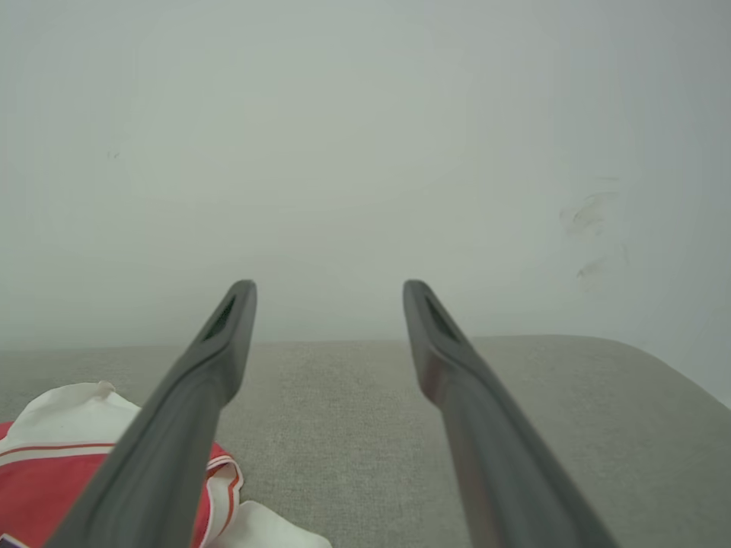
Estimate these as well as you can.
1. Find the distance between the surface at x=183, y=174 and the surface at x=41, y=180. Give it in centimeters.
24.6 centimeters.
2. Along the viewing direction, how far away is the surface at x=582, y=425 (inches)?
13.2 inches.
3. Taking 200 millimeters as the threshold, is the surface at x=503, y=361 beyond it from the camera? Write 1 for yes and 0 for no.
1
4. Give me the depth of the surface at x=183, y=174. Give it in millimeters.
558 millimeters.
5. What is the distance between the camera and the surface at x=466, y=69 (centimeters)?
53.9 centimeters.
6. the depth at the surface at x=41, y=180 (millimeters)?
545 millimeters.
